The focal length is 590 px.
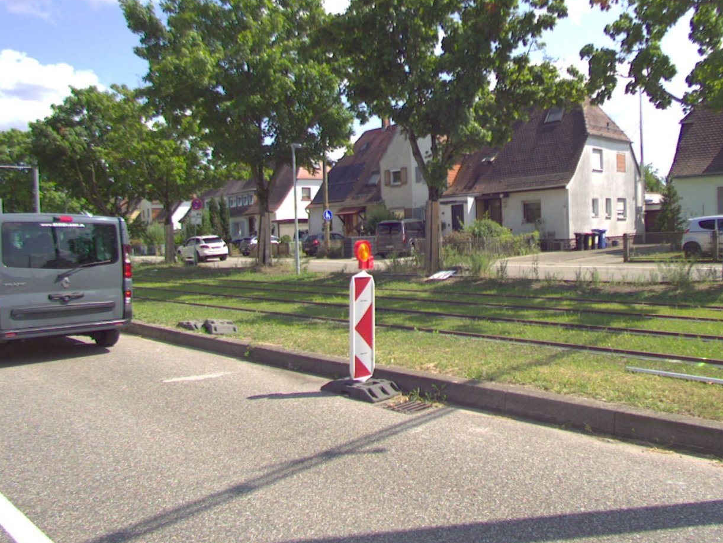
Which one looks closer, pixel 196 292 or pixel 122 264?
pixel 122 264

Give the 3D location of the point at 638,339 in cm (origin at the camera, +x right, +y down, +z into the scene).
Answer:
(383, 92, 788)

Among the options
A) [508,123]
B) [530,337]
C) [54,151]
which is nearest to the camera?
[530,337]

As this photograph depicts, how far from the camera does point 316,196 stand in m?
53.7

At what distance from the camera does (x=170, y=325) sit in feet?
34.5

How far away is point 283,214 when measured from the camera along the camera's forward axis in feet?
170

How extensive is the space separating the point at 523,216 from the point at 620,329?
24385 mm

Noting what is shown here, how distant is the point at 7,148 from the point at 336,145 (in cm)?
4395

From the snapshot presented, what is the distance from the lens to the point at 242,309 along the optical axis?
13.7 m

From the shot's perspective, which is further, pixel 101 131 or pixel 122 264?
pixel 101 131

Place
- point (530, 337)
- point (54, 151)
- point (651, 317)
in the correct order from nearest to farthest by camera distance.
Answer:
point (530, 337), point (651, 317), point (54, 151)

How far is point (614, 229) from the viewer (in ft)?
107

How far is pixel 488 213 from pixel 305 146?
43.2 ft

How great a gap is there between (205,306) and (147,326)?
20.2 feet

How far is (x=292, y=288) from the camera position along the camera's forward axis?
61.0 feet

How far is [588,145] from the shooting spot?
101 feet

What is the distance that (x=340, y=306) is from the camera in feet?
44.1

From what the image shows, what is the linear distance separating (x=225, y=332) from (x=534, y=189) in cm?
2475

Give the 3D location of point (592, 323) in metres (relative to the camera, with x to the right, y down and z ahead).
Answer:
(3.75, 0.83, 9.33)

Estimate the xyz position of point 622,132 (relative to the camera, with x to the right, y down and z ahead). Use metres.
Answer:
(15.49, -8.01, 33.41)

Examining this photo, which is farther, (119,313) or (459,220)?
(459,220)

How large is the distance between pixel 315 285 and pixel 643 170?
24685mm

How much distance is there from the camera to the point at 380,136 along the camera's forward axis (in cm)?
4657
